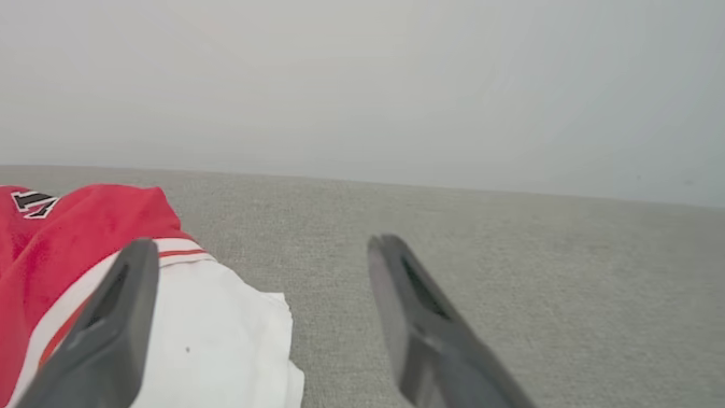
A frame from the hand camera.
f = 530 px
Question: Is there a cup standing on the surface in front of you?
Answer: No, there's no cup.

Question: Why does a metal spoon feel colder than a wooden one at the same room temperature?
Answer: Metal conducts heat away from your skin faster than wood does.

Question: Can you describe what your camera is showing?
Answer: I see a grey, fabric-like surface with a plain pale wall or backdrop behind it. Some red and white cloth with a dark marking lies on the left, partly hidden by one of my two grey gripper fingers. The rest of the surface looks empty.

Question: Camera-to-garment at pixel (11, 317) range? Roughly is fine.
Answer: 0.20 m.

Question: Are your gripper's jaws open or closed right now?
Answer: They are open, with a wide gap between them.

